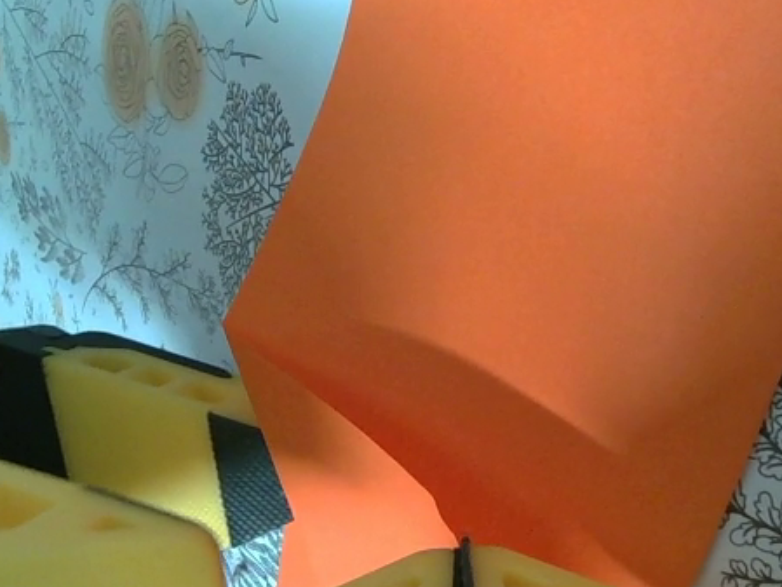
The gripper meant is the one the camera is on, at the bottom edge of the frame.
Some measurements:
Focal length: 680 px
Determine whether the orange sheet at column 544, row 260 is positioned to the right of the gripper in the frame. yep
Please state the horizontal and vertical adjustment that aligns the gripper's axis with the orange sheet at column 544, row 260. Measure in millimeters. right by 13 mm, then up by 36 mm
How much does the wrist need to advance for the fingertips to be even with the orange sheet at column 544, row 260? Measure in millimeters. around 29 mm
